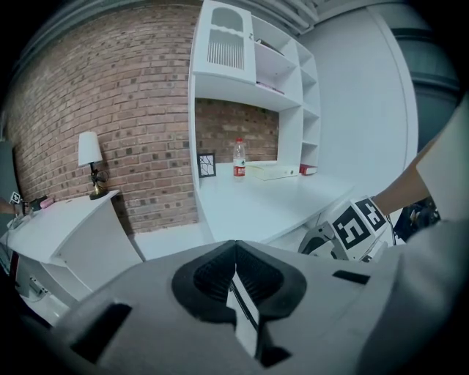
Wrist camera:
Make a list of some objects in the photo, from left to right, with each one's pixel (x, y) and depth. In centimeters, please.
- black picture frame: [203, 173], 68.8 cm
- plastic bottle: [239, 155], 53.9 cm
- white box: [268, 172], 61.5 cm
- book: [305, 169], 72.6 cm

